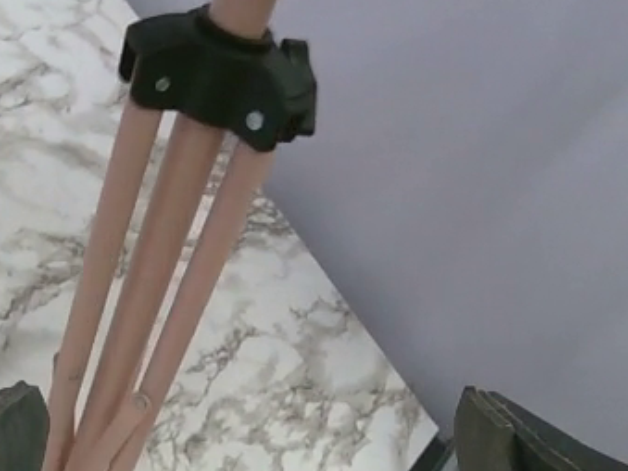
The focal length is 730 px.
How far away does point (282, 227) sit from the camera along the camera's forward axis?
801 millimetres

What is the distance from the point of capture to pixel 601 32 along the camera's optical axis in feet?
2.135

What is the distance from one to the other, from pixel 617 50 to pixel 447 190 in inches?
7.69

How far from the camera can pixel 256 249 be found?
748mm

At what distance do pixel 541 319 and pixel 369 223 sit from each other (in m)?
0.205

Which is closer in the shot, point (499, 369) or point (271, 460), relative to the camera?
point (271, 460)

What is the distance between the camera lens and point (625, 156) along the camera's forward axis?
2.176ft

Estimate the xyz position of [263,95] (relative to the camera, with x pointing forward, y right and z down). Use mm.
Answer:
(241, -16, -45)

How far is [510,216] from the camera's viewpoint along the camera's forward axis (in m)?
0.726

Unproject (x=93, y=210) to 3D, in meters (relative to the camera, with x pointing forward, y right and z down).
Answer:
(0.622, -0.190, -0.021)

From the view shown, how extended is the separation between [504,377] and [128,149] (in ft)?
1.989

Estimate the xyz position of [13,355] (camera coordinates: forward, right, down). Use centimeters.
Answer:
(49.3, -21.0, 8.3)

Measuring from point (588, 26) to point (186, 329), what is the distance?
504 millimetres

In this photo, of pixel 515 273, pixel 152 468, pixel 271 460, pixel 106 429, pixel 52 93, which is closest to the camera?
pixel 106 429

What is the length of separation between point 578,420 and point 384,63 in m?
0.412

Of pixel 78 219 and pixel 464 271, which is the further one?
pixel 464 271

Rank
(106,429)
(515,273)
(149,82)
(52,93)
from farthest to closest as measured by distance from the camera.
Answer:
1. (515,273)
2. (52,93)
3. (106,429)
4. (149,82)

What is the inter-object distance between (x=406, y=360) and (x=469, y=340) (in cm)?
7.9

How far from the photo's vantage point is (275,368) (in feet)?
2.186

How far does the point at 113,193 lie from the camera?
267mm

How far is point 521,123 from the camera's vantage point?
2.300ft

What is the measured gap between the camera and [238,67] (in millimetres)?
237
